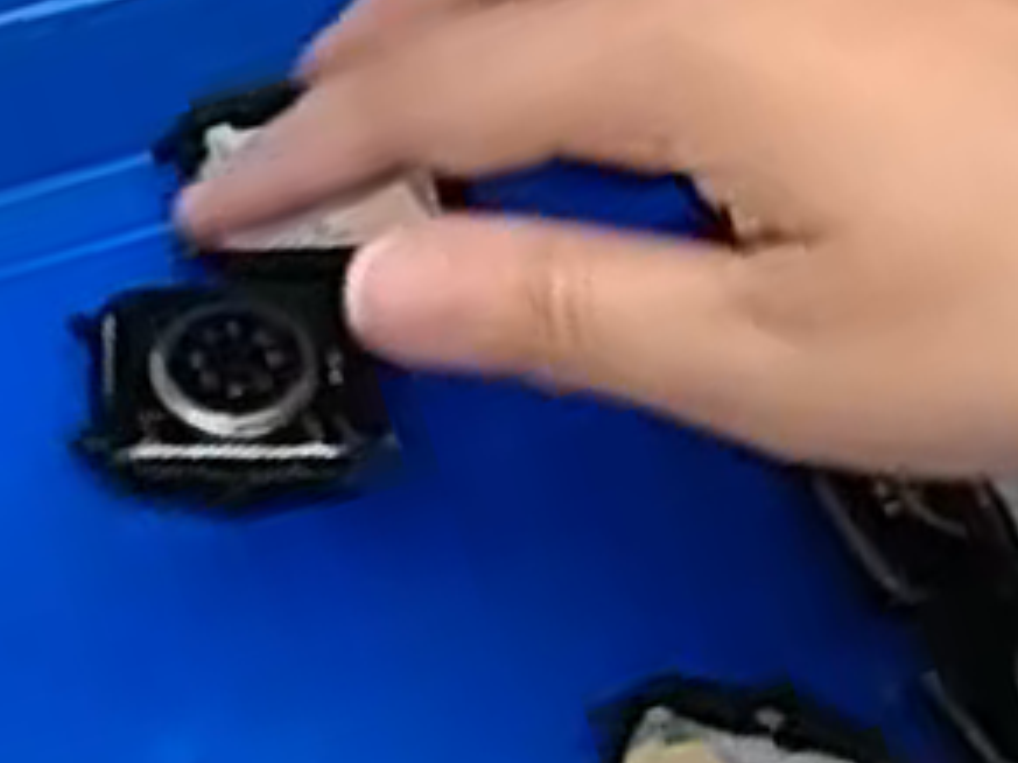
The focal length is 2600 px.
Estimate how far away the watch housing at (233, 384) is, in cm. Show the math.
Edge pixels: (78, 426), (391, 424)
Actual span ~ 4.6 cm
Apparent span = sqrt((391 - 78)**2 + (426 - 424)**2) = 313 px
Depth = focal length * actual span / apparent span = 2600 * 4.6 / 313 = 38.2 cm
